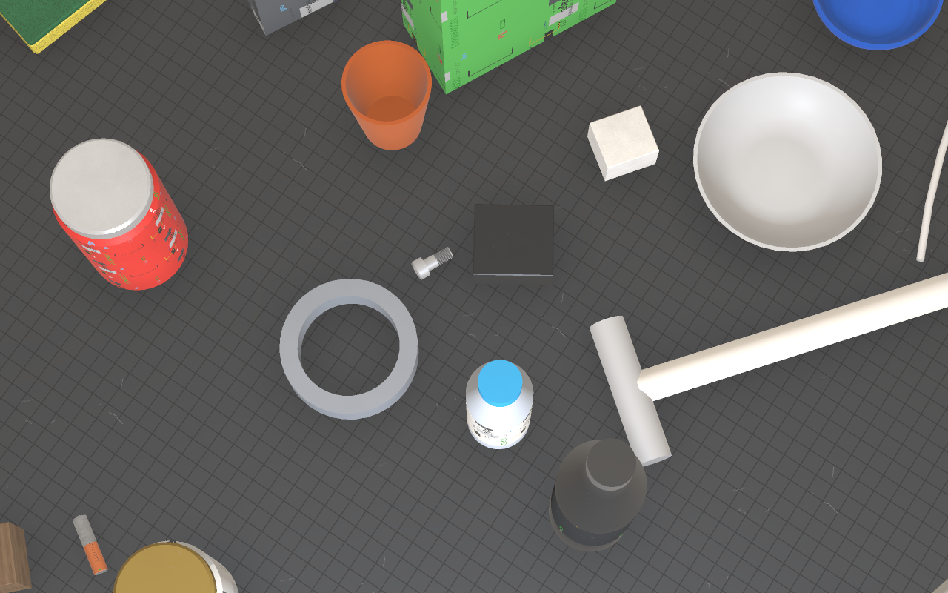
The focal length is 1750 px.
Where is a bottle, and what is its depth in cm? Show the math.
Location: (597, 494)
Edge pixels: (555, 480), (640, 508)
Size in pixels = √((640 - 555)² + (508 - 480)²) = 89 px
Physical size ≈ 5.8 cm
Depth = focal length · physical size / size in pixels = 1750 · 5.8 / 89 = 114.0 cm
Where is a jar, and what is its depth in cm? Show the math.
Location: (118, 213)
Edge pixels: (75, 243), (163, 184)
Size in pixels = √((163 - 75)² + (243 - 184)²) = 106 px
Physical size ≈ 7.3 cm
Depth = focal length · physical size / size in pixels = 1750 · 7.3 / 106 = 120.5 cm
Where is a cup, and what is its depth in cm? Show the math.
Location: (387, 92)
Edge pixels: (364, 46), (418, 135)
Size in pixels = √((418 - 364)² + (135 - 46)²) = 104 px
Physical size ≈ 8.0 cm
Depth = focal length · physical size / size in pixels = 1750 · 8.0 / 104 = 134.6 cm
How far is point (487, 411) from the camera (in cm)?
119.6
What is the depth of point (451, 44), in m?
1.28
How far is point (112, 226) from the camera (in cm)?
119.2
